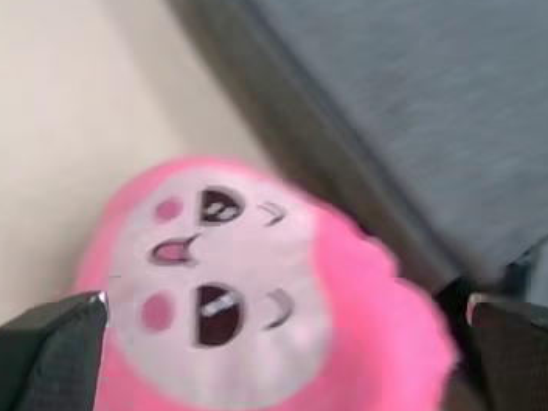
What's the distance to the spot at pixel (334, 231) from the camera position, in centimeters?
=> Roughly 14.1 centimeters
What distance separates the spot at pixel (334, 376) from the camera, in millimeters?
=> Roughly 120 millimeters
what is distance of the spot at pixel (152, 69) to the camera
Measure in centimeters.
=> Roughly 21.7 centimeters
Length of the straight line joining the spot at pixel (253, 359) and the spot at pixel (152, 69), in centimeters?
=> Roughly 13.0 centimeters
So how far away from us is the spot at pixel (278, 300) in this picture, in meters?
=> Roughly 0.128 meters
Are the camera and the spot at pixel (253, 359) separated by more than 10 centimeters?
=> Yes
